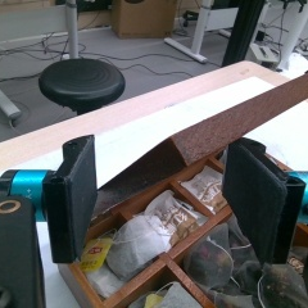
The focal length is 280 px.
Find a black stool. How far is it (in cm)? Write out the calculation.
Location: (82, 82)
Edges: (39, 85), (125, 85)
Size in the image = 125 - 39 = 86 px
Physical size ≈ 30.4 cm
Depth = focal length * physical size / size in the image = 280 * 30.4 / 86 = 99.0 cm
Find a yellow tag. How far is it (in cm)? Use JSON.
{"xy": [96, 249], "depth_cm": 23.0}
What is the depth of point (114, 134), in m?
0.42
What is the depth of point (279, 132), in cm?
46.4
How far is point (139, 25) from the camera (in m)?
2.58
